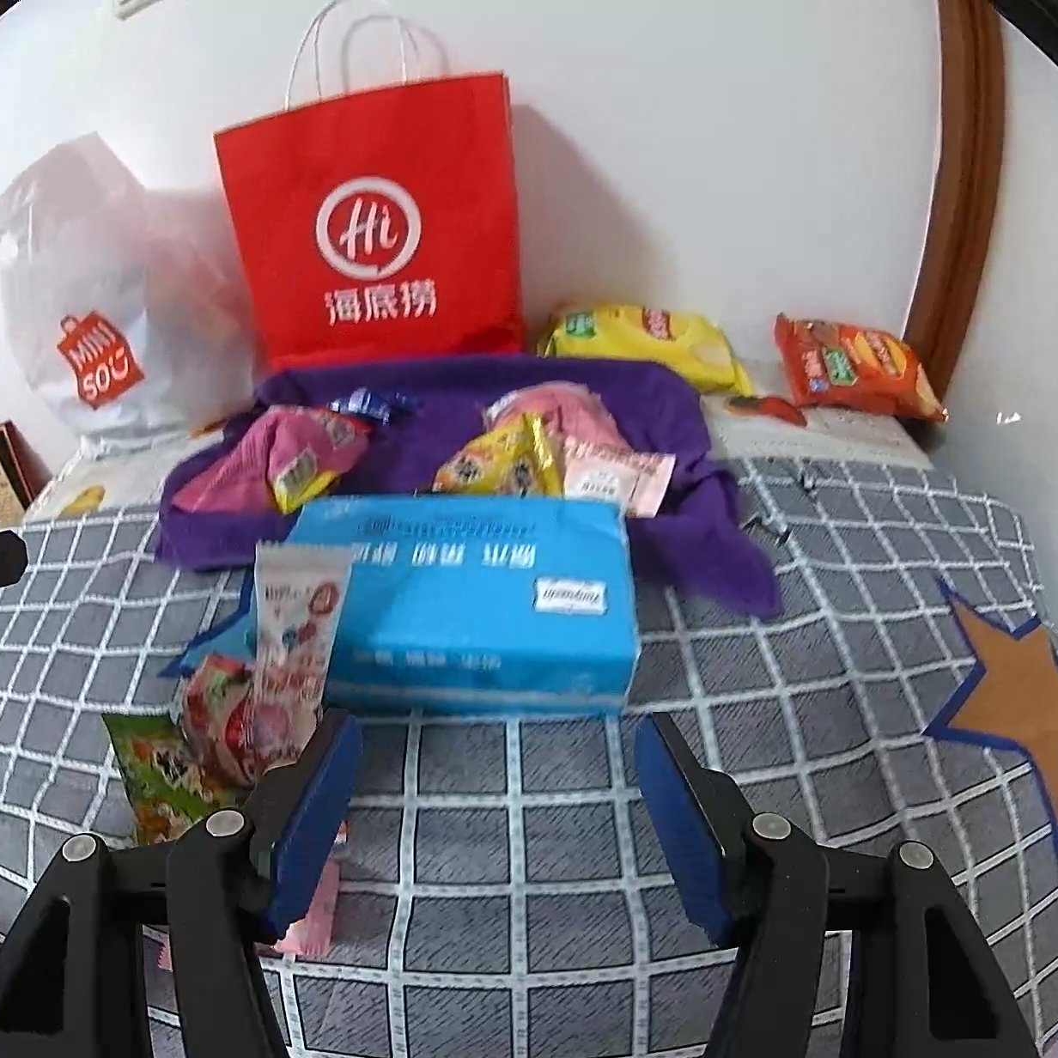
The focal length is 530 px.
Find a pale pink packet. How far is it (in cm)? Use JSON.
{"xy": [617, 473], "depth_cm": 29.3}
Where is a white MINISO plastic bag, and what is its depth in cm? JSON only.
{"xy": [94, 310], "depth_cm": 30.4}
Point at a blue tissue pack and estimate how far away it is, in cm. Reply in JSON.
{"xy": [489, 593], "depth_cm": 19.8}
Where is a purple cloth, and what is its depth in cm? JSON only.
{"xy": [669, 404], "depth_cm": 35.1}
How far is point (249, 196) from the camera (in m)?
0.296
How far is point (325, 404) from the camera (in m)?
0.422
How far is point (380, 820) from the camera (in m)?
0.196
